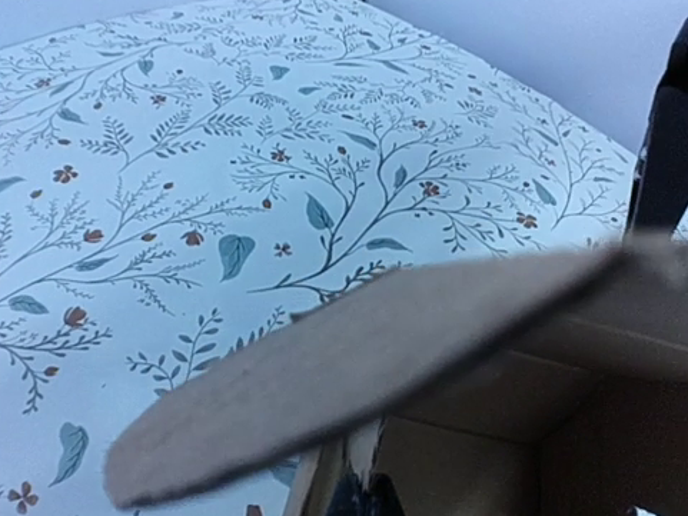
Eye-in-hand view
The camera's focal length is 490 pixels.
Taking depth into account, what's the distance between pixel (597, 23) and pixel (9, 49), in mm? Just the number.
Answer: 651
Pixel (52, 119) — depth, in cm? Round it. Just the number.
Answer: 30
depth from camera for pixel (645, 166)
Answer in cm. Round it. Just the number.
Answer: 11
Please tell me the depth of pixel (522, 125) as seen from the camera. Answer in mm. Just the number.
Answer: 454
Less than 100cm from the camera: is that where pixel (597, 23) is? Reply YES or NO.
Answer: YES
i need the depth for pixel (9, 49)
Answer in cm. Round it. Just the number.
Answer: 36
